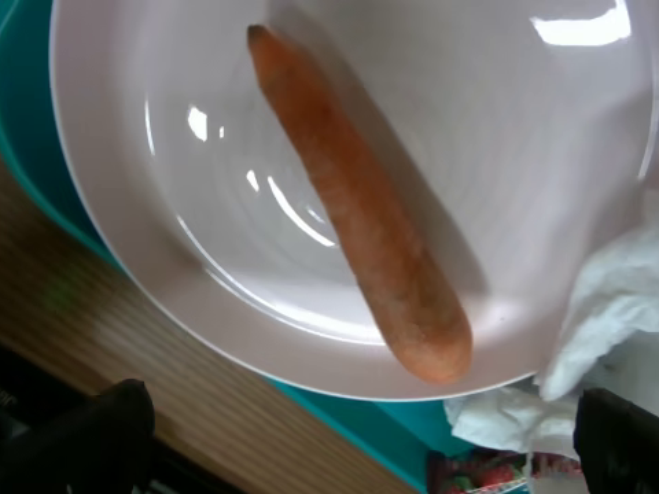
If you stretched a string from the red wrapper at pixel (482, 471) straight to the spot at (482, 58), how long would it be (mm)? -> 153
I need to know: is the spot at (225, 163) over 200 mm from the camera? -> No
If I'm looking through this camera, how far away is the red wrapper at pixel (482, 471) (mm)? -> 173
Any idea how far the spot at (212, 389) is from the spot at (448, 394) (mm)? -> 118
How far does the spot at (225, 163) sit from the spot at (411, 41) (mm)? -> 71
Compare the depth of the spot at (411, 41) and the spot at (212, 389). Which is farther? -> spot at (212, 389)
